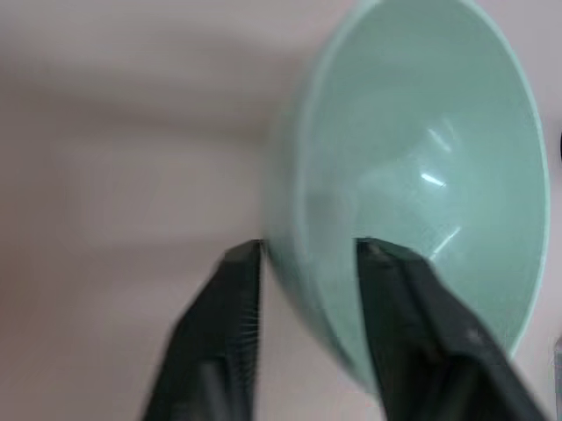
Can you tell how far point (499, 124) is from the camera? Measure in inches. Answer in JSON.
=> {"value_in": 5.7}
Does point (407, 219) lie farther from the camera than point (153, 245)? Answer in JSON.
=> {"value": true}
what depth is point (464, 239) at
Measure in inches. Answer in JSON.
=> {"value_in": 6.0}
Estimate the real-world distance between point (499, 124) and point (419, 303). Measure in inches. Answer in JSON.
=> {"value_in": 4.6}
